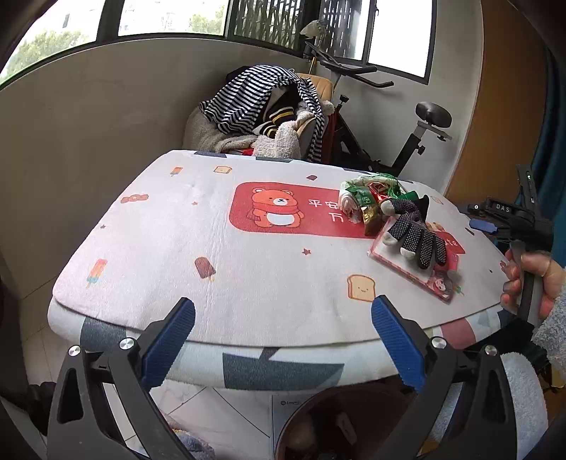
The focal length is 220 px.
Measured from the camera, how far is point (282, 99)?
2.547ft

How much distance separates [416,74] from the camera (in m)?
0.954

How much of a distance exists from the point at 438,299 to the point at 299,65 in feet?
5.377

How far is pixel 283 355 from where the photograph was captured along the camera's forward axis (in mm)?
188

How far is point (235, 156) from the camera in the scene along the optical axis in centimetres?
59.6

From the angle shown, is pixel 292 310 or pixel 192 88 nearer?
pixel 292 310

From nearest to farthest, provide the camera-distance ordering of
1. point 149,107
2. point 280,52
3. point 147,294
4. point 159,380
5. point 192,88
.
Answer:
point 159,380 < point 147,294 < point 149,107 < point 192,88 < point 280,52

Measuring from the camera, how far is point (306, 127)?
71.3 centimetres

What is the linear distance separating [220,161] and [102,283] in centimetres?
42.8

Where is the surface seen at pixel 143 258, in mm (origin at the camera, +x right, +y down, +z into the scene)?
(-187, 32, 252)

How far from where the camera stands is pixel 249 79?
77.5cm

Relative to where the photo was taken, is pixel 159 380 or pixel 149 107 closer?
pixel 159 380

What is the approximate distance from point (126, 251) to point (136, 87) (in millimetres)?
857

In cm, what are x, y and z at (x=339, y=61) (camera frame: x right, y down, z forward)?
(44.6, -133.6, 123.3)

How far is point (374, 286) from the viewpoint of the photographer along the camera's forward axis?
0.876 ft

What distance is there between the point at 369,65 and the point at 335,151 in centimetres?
82.5

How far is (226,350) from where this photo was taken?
18.4 cm
